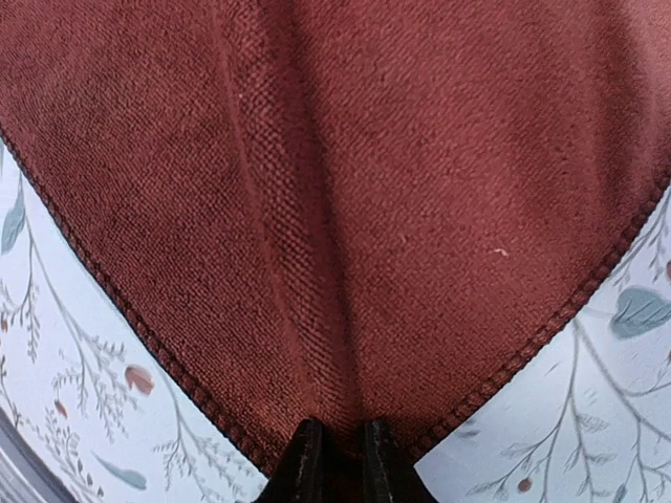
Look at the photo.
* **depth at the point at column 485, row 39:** 72 mm
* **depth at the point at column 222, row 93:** 79 mm
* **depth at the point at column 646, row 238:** 76 mm
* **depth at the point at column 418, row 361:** 88 mm
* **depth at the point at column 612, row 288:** 80 mm
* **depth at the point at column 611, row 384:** 85 mm
